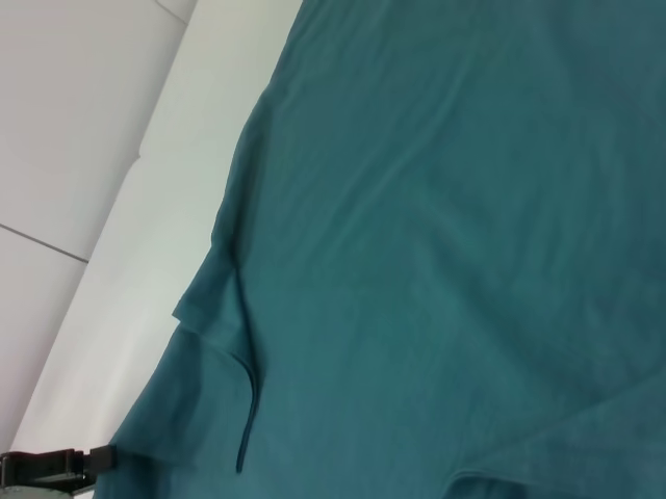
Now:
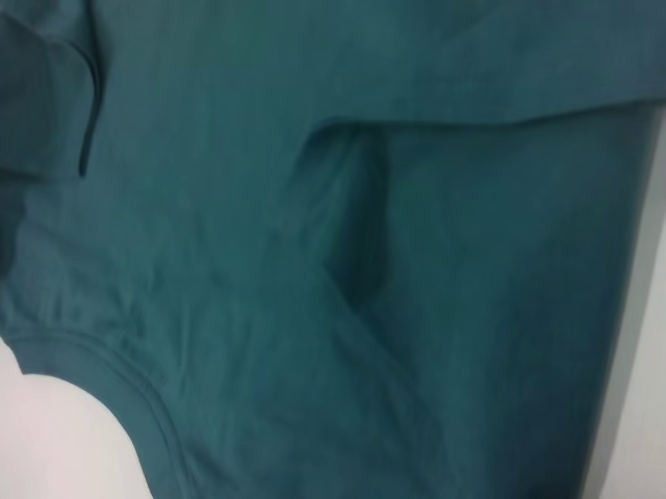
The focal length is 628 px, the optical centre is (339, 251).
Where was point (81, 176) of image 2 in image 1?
[238, 472]
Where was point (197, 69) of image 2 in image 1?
[343, 392]
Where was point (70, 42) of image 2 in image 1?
[233, 354]
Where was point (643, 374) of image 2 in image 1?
out of view
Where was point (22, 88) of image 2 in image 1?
[187, 385]
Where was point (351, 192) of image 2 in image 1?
out of view
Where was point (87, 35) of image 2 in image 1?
[247, 346]
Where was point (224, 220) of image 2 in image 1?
out of view
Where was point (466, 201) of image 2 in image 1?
out of view
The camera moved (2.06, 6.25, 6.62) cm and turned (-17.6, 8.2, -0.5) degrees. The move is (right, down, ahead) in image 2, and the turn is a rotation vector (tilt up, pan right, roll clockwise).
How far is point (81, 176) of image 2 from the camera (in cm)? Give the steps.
Same point in image 1: (238, 472)
Lens distortion: small
Without the rotation = (238, 472) rotated by (17.6, -8.2, 0.5) degrees = (150, 273)
Shift in y = 273 - 176 = 97 px
Pixels from centre = 273 - 251 = 22 px
Depth = (focal length * move down - pixels from centre * move ahead) / shift = (628 * 6.25 - 22 * 6.62) / 97 = (3925 - 145.64) / 97 = 3779.36 / 97 = 39.0 cm
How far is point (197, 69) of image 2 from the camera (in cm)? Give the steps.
Same point in image 1: (343, 392)
Lens distortion: small
Without the rotation = (343, 392) rotated by (17.6, -8.2, 0.5) degrees = (252, 196)
Shift in y = 196 - 69 = 127 px
Pixels from centre = 196 - 251 = -55 px
Depth = (focal length * move down - pixels from centre * move ahead) / shift = (628 * 6.25 - (-55) * 6.62) / 127 = (3925 - (-364.1)) / 127 = 4289.1 / 127 = 33.8 cm
